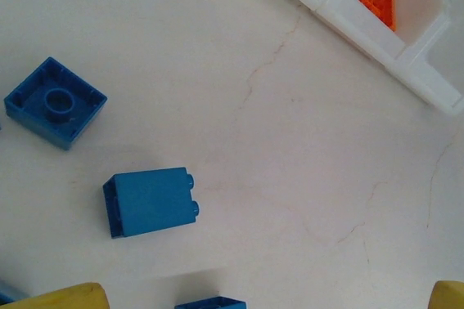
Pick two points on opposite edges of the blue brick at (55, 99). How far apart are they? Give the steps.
Real size ≈ 3.5 cm
Opposite edges: (33, 131), (74, 74)
Size in pixels = √((74 - 33)² + (131 - 74)²) = 70 px
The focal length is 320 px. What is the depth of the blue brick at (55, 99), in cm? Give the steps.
Depth = focal length × real size / size in pixels = 320 × 3.5 / 70 = 16.0 cm
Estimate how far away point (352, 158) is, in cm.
31.5
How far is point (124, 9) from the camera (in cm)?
20.8
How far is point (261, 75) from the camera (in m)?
0.27
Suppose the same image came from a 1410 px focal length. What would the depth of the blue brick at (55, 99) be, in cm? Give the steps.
Depth = focal length × real size / size in pixels = 1410 × 3.5 / 70 = 70.5 cm
